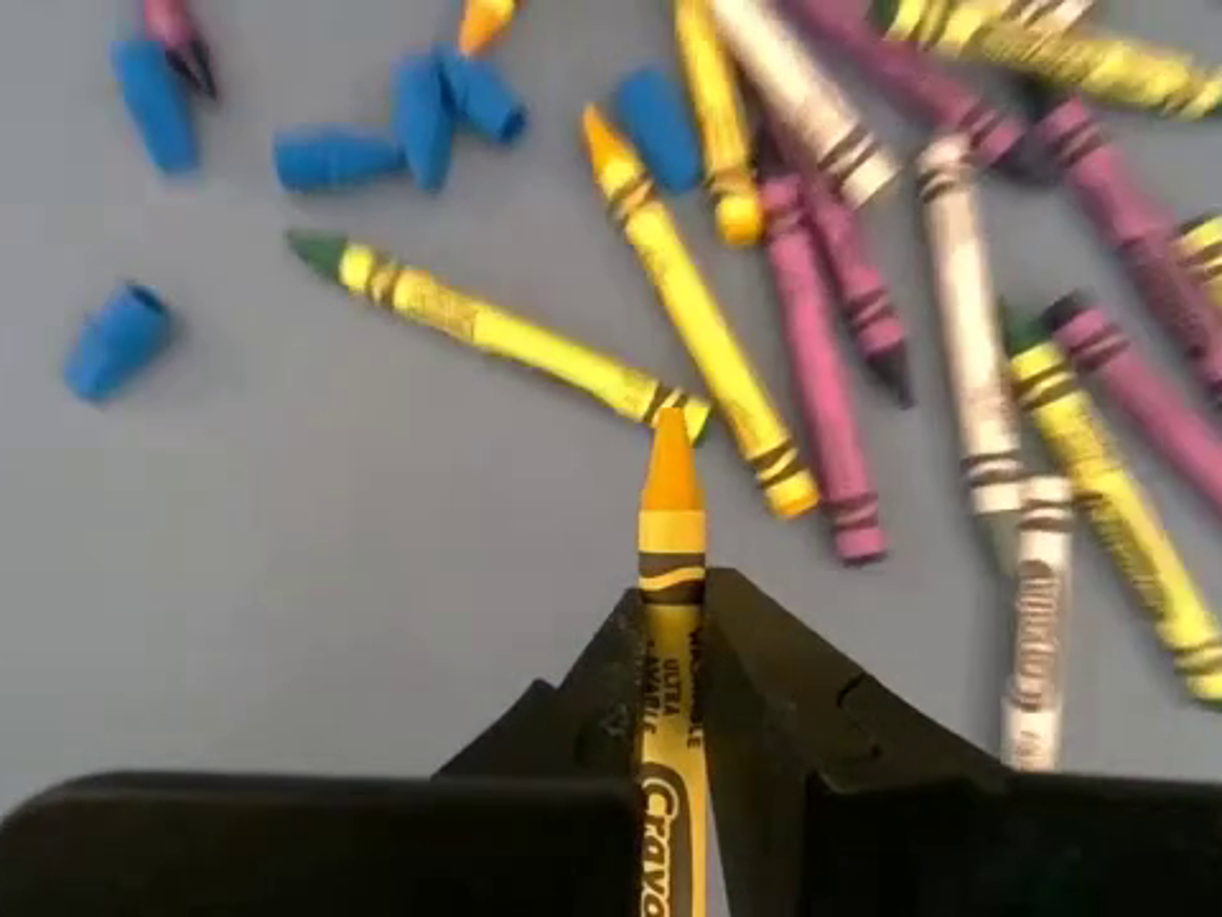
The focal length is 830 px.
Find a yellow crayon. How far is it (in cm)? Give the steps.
Location: (765, 441)
Edge pixels: (586, 114), (802, 510)
Span in pixels = √((802 - 586)² + (510 - 114)²) = 451 px
True span ≈ 9.1 cm
Depth = focal length × true span / span in pixels = 830 × 9.1 / 451 = 16.7 cm
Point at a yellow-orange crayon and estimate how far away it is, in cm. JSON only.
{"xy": [686, 831], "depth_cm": 9.1}
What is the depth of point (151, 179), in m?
0.169
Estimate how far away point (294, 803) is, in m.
0.034
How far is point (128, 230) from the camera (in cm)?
16.7
